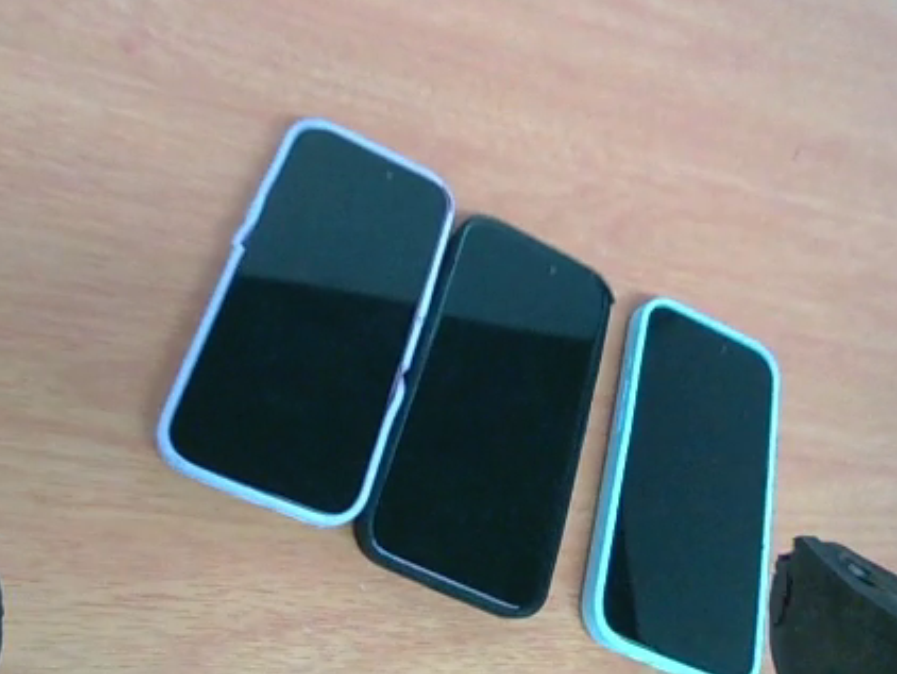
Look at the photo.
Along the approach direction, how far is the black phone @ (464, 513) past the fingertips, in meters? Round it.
0.16 meters
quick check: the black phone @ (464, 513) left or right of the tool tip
Right
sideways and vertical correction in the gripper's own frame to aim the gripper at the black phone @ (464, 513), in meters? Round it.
0.03 meters to the right and 0.13 meters down
